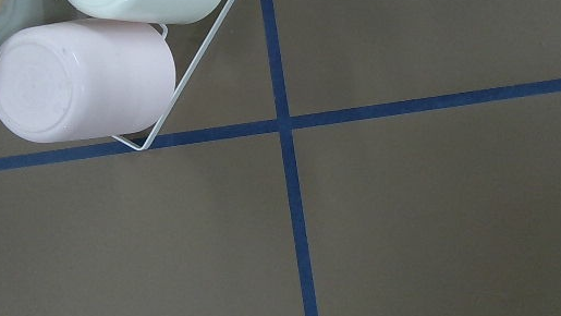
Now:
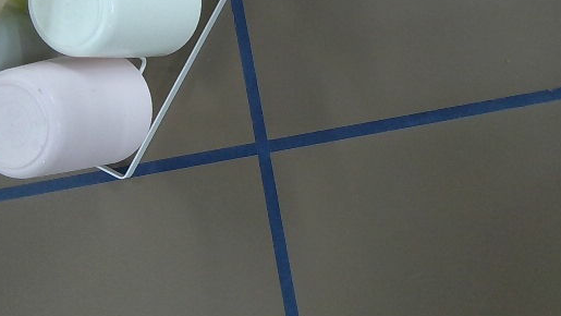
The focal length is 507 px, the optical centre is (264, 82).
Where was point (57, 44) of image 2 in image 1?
[81, 3]
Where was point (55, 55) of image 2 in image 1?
[78, 16]
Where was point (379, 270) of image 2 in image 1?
[400, 254]
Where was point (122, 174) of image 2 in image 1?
[139, 146]
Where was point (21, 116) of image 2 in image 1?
[43, 77]
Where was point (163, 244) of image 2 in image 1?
[179, 219]
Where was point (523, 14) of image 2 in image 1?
out of view
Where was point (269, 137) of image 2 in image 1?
[291, 114]
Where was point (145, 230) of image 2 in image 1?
[161, 203]
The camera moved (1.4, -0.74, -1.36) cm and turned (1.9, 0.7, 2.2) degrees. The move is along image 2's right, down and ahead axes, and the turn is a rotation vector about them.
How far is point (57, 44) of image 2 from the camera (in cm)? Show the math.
Match in image 1: (81, 3)
Lens distortion: small
Without the rotation = (81, 3) rotated by (-1.9, -0.7, -2.2) degrees = (72, 27)
Disparity in y = 27 - 44 = -17 px
Pixels from centre = 27 - 82 = -55 px
Depth = (focal length * move down - pixels from centre * move ahead) / disparity = (507 * (-0.74) - (-55) * (-1.36)) / (-17) = (-375.18 - 74.8) / (-17) = -449.98 / (-17) = 26.5 cm
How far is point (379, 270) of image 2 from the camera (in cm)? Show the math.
Match in image 1: (400, 254)
Lens distortion: small
Without the rotation = (400, 254) rotated by (-1.9, -0.7, -2.2) degrees = (402, 267)
Disparity in x = 402 - 379 = 23 px
Pixels from centre = 402 - 264 = 138 px
Depth = (focal length * move right - pixels from centre * move ahead) / disparity = (507 * 1.4 - 138 * (-1.36)) / 23 = (709.8 - (-187.68)) / 23 = 897.48 / 23 = 39.0 cm
